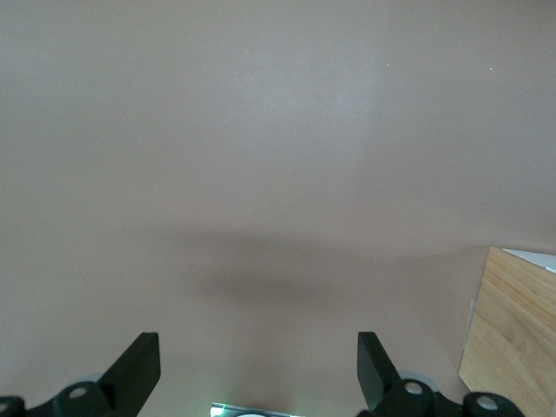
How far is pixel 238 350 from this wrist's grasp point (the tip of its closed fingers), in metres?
0.491

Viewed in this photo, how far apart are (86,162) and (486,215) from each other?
2.166ft

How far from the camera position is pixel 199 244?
1.867 feet

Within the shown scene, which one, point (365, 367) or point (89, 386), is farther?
point (365, 367)

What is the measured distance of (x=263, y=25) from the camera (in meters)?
0.499

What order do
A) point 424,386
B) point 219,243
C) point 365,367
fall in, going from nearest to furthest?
point 424,386
point 365,367
point 219,243

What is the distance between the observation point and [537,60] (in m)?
0.503

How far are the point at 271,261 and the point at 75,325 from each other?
1.225 feet

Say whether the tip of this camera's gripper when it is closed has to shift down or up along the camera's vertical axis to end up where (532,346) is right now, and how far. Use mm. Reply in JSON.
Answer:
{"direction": "down", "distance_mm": 115}

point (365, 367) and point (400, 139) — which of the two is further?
point (400, 139)

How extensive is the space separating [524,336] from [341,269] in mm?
269

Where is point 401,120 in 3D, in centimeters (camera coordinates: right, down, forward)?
(18.8, -14.3, 52.1)

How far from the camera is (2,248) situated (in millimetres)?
571

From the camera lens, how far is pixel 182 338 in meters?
0.605

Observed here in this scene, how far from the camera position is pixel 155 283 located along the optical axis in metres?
0.583

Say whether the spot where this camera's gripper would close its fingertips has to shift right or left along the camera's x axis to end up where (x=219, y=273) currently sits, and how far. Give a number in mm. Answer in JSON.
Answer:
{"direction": "left", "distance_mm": 96}

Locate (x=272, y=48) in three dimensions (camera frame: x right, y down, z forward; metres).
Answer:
(-0.013, -0.247, 0.505)

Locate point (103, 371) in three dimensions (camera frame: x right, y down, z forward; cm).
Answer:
(-32.7, 29.3, 61.6)

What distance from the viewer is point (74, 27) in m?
0.503

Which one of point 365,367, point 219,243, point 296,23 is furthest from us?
point 219,243

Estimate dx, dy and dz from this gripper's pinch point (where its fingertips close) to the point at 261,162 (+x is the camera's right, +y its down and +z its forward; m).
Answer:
(-0.021, -0.143, 0.374)

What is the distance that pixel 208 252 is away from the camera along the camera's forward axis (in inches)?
22.53

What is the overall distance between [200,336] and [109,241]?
0.758 feet

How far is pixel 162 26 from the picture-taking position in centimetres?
50.1

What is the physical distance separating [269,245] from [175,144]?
0.732 feet

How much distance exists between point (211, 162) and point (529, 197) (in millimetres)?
520
